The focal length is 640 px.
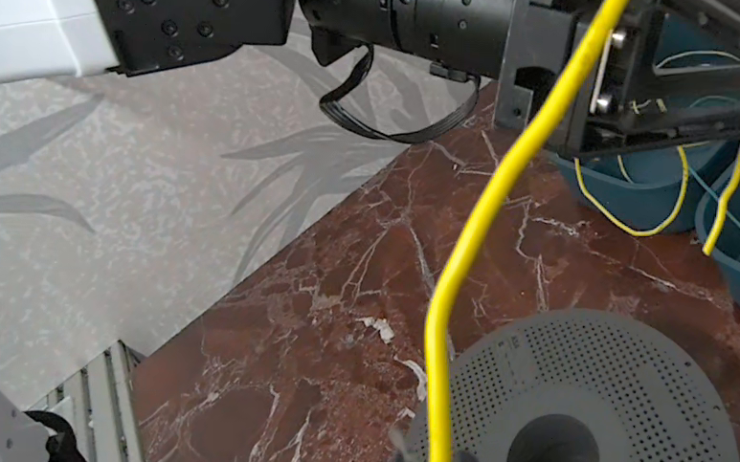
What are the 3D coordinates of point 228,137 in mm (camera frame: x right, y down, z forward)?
(-170, -112, 800)

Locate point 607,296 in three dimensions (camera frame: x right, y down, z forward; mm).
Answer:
(195, 47, 529)

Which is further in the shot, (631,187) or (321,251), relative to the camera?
(321,251)

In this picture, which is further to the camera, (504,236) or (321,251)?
(321,251)

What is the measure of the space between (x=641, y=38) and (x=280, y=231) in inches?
27.89

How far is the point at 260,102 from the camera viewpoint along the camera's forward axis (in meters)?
0.800

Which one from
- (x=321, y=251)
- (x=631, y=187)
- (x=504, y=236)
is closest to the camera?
(x=631, y=187)

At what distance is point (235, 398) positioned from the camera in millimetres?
667

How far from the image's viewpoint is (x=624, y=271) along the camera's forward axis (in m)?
0.538

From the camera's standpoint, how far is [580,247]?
57.8 cm

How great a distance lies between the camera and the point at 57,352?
0.814 meters

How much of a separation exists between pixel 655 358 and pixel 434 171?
406 millimetres

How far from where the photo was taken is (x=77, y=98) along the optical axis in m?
0.713

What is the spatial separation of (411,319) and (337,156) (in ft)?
1.019

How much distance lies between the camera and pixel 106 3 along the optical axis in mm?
247

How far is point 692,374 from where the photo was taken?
15.00 inches

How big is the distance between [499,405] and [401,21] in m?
0.265

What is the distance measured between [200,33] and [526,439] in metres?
0.300

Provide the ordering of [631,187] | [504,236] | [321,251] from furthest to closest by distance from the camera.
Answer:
[321,251], [504,236], [631,187]

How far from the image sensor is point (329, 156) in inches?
34.08

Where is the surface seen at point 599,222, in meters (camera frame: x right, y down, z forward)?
(0.212, -0.009, 0.585)

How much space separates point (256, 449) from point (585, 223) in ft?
1.135
